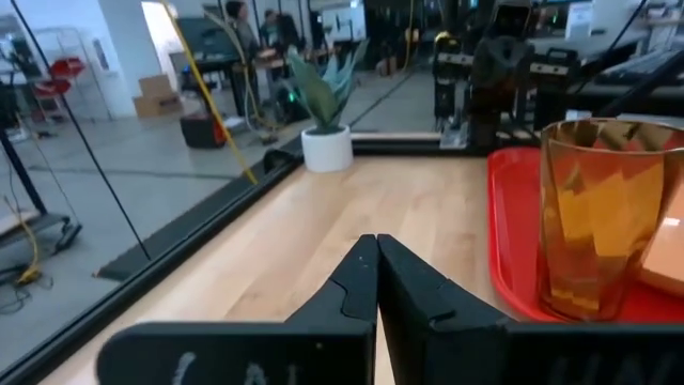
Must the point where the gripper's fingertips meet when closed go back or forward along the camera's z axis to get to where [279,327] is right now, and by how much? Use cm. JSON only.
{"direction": "back", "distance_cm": 7.3}

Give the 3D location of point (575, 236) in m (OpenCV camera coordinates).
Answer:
(0.176, 0.031, 0.262)

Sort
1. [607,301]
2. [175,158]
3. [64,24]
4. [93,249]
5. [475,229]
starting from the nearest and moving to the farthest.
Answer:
1. [607,301]
2. [475,229]
3. [93,249]
4. [175,158]
5. [64,24]

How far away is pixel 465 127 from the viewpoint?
0.757 metres

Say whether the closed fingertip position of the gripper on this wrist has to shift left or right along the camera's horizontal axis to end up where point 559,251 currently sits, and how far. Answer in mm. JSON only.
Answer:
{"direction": "right", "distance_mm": 163}

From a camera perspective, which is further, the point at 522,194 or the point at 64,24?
the point at 64,24

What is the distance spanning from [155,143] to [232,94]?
1208mm

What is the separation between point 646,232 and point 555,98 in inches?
29.72

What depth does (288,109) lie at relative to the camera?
4706 millimetres

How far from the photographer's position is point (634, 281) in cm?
27.3

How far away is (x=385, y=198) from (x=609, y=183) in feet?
1.136

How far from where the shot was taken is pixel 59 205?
2.800 m

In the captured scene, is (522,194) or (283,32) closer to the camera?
(522,194)

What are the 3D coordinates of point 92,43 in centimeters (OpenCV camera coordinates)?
(-365.6, -220.9, 495.3)

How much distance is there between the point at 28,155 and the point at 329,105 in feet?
16.546

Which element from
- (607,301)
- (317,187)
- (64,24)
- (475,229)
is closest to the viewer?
(607,301)

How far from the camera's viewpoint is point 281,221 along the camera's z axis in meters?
0.519

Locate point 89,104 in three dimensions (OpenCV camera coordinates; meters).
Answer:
(-3.859, -1.383, 5.164)

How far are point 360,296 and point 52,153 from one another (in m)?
5.867

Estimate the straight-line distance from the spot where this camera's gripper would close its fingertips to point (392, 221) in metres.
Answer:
0.381

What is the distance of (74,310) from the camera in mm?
1679

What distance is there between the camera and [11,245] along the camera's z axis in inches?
87.93

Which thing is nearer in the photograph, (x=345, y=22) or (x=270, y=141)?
(x=270, y=141)

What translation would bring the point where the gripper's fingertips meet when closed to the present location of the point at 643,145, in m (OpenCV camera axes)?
(0.215, -0.057, 0.148)

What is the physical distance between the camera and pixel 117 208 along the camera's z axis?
9.064ft

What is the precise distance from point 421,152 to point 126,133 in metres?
5.626

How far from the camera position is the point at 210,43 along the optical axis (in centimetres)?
411.9
